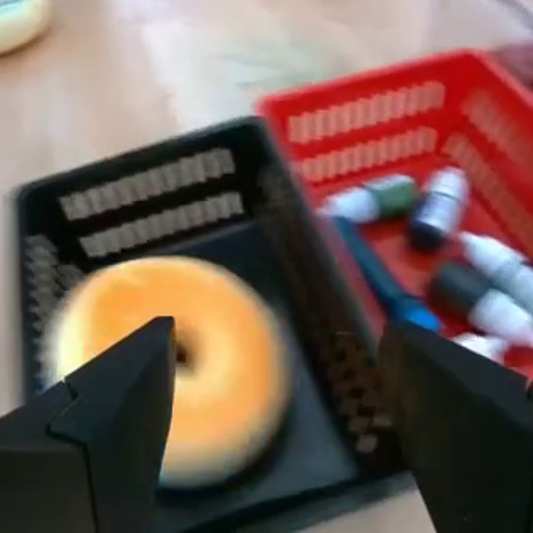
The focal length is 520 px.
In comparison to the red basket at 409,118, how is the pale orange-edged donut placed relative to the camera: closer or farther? Closer.
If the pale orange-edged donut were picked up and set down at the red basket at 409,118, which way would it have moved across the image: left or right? Right.
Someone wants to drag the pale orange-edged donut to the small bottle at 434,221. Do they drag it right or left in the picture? Right.
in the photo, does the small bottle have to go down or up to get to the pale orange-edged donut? Down.
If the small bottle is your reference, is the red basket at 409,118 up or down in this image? Up.
